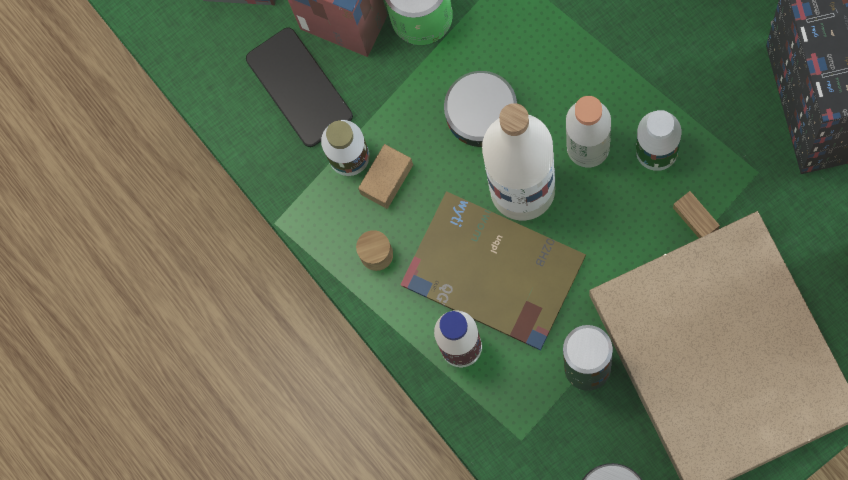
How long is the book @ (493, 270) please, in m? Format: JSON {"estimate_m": 0.18}
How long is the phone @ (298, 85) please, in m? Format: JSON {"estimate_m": 0.13}
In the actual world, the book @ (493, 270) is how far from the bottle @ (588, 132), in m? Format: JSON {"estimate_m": 0.21}
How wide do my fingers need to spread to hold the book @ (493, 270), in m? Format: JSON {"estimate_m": 0.12}
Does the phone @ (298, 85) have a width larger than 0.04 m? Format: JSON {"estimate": true}
